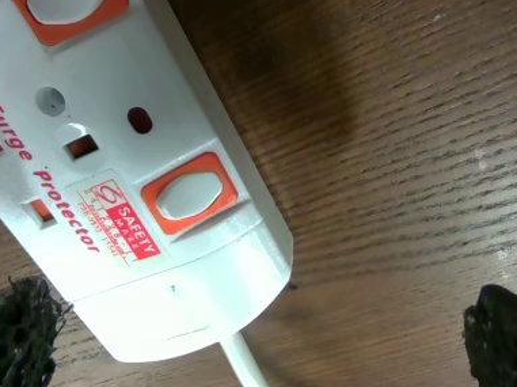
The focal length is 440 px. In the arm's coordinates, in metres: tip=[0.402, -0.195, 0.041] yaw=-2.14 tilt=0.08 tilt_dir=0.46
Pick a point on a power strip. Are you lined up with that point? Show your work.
Power strip: pixel (60, 94)
Where the gripper would land: (273, 225)
Error right in the image ≈ -0.049 m
Error up in the image ≈ 0.040 m
Image right, in the arm's axes = (cos(yaw), sin(yaw)) = (cos(-2.14), sin(-2.14)) = (-0.539, -0.842)
Image up, in the arm's axes = (-sin(yaw), cos(yaw)) = (0.842, -0.539)
Move = error right × image right + error up × image up = -0.049 × (-0.539, -0.842) + 0.040 × (0.842, -0.539) = (0.060, 0.020) m
Target = tip + move = (0.402, -0.195) + (0.060, 0.020) = (0.462, -0.175) m
Distance to move = √(0.060² + 0.020²) = 0.063 m
Lined up (within 0.02 m)? 0.063 ≥ 0.02, so no
